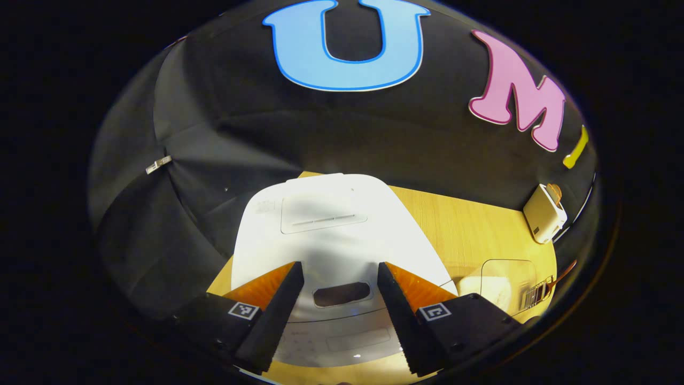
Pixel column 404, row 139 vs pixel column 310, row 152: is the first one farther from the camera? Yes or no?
No
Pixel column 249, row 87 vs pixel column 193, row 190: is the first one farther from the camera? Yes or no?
No
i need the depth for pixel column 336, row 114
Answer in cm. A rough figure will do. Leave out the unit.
34
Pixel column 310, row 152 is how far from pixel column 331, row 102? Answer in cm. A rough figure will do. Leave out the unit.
19
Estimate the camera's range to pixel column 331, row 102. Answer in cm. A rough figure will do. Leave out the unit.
32
